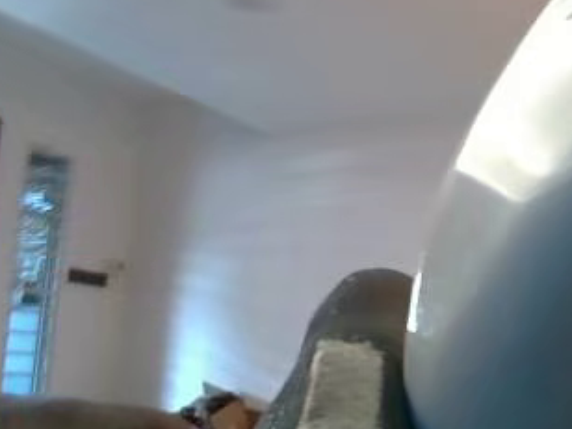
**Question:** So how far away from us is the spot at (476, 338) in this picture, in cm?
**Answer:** 6.0

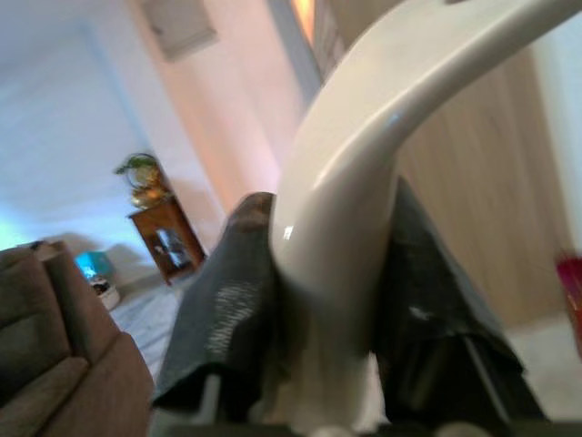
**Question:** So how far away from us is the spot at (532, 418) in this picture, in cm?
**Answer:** 8.2

